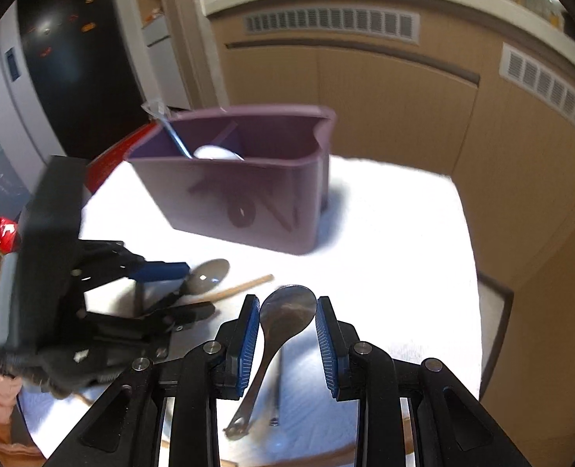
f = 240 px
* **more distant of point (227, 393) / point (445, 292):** point (445, 292)
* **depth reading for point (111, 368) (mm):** 91
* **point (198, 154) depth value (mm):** 179
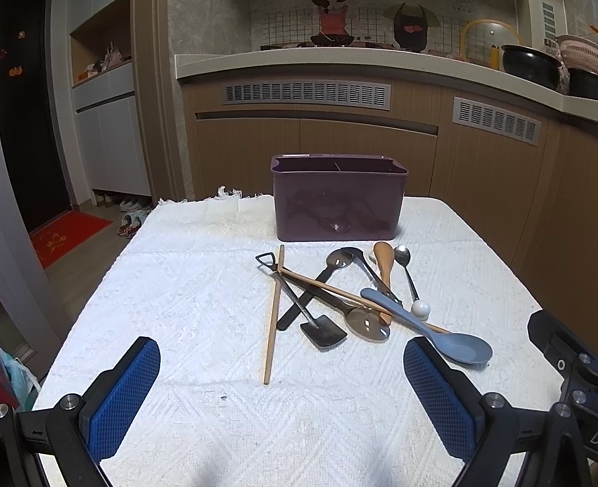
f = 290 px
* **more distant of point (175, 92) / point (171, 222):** point (175, 92)
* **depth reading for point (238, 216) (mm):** 482
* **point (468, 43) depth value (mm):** 919
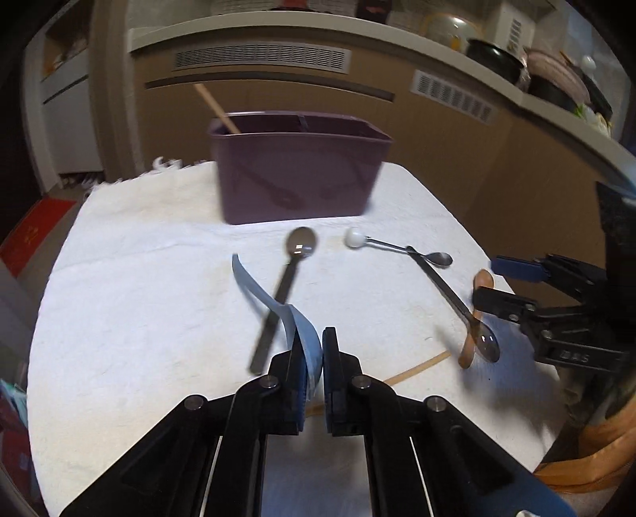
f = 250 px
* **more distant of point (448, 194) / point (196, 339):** point (448, 194)
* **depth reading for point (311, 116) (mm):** 255
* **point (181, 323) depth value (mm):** 169
